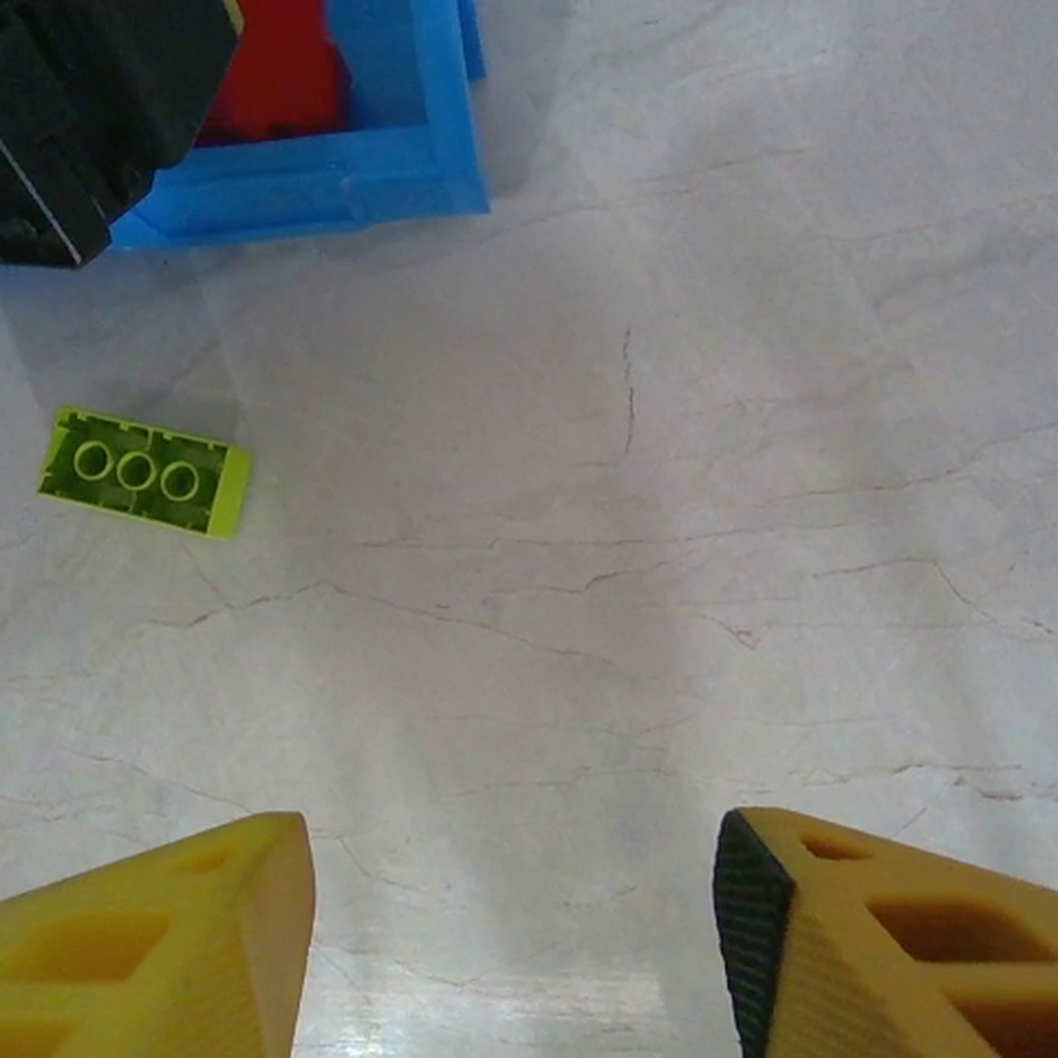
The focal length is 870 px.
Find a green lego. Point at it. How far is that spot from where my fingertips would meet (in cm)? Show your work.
Where the fingertips would meet: pixel (514, 858), depth ≈ 9.3 cm
Green lego: pixel (111, 463), depth ≈ 29.0 cm
Forward = object depth − fingertip depth = 29.0 − 9.3 = 19.7 cm
Right of the fingertips ≈ -13.2 cm
Down from the fingertips ≈ -5.8 cm
Straight-line distance = √(forward² + right² + down²) = √(19.7² + (-13.2)² + (-5.8)²) = 24.4 cm
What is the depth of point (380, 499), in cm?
30.1
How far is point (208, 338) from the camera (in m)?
0.312
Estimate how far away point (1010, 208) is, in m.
0.285
